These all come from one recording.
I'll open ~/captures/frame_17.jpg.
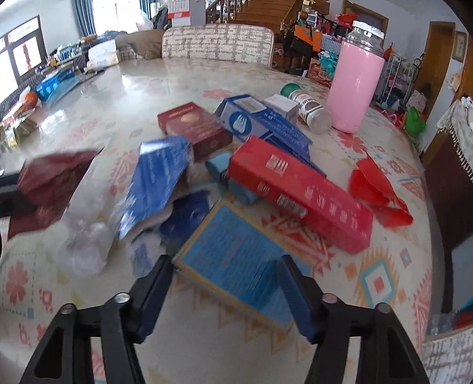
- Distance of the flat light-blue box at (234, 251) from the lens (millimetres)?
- 113 mm
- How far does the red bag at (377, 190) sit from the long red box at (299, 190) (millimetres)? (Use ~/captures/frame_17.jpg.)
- 116 mm
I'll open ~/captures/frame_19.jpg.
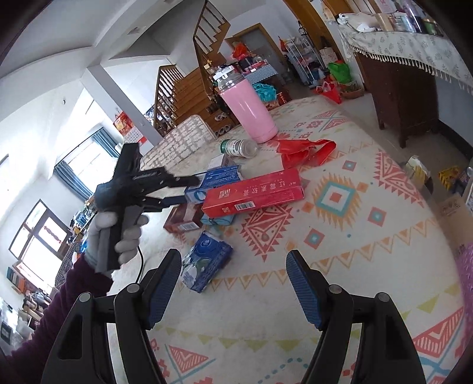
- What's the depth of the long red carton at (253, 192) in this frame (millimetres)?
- 226 mm
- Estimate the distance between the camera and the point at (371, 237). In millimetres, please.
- 131 mm
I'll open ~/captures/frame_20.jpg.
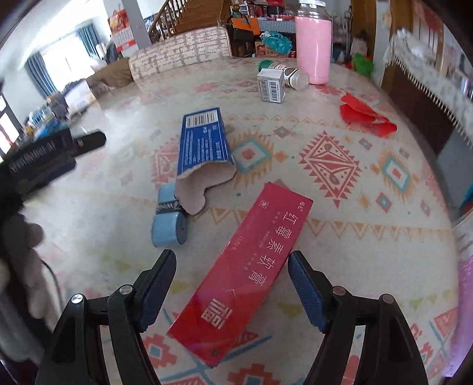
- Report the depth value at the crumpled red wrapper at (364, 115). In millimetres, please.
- 207 mm
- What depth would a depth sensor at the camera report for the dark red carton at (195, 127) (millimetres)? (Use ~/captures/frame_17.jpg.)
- 216 mm
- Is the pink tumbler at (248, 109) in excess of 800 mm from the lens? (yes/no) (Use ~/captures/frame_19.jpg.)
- No
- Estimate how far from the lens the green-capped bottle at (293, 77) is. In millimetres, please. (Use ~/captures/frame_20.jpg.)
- 265 mm
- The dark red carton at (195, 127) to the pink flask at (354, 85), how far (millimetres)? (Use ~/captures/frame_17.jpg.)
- 232 mm
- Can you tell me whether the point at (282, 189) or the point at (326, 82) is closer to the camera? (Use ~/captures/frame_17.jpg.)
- The point at (282, 189)
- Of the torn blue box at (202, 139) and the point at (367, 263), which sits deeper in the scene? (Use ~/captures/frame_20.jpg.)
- The torn blue box at (202, 139)
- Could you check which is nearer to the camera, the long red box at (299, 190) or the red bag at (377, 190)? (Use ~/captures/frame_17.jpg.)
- The long red box
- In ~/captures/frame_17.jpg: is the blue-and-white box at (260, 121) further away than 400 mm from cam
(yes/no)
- No
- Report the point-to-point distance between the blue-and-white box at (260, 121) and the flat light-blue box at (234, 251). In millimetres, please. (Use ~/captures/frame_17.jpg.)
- 129 mm
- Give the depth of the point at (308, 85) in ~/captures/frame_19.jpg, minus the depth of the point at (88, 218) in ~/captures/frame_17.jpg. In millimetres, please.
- 2742 mm
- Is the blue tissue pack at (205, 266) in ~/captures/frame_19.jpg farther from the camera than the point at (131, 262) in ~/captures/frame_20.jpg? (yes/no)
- Yes
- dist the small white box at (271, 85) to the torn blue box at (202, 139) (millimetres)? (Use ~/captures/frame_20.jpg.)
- 145 mm
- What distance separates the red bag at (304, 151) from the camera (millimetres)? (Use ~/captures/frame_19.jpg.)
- 251 mm
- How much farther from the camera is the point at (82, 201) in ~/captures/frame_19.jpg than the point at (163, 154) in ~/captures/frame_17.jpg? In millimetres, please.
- 3953 mm
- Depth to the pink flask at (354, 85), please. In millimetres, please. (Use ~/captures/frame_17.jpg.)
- 221 mm
